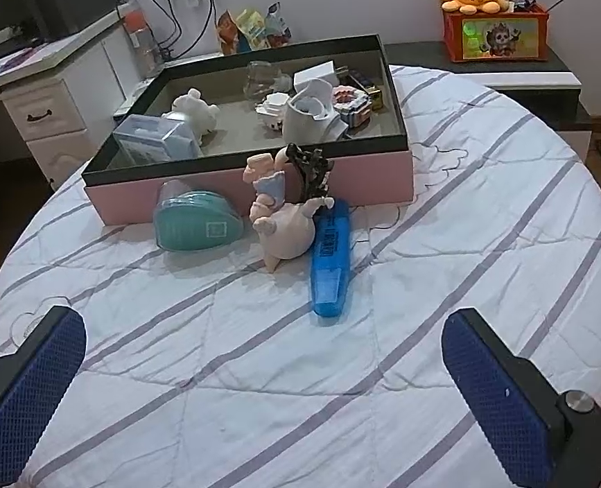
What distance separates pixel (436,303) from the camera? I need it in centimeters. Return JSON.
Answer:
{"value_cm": 26.1}
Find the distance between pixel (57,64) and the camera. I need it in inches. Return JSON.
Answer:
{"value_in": 39.6}
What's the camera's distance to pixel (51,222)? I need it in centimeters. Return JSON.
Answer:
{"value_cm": 39.6}
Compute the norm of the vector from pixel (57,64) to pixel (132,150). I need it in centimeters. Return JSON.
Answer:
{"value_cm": 91.0}
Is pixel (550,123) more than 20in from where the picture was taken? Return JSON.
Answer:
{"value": true}
